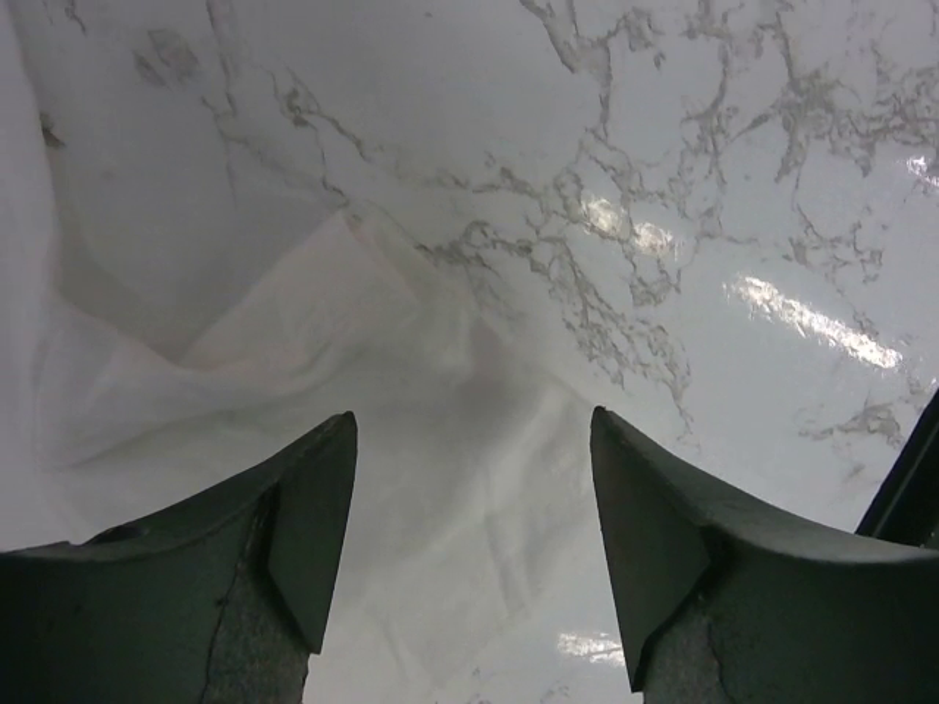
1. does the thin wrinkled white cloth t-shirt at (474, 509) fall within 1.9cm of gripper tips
No.
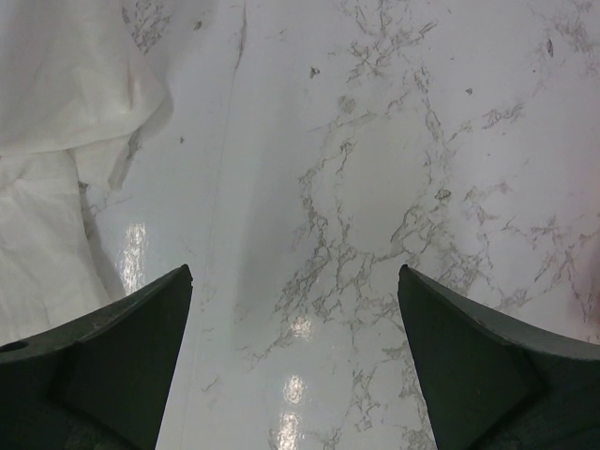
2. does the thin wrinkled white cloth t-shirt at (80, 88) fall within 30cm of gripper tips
Yes.
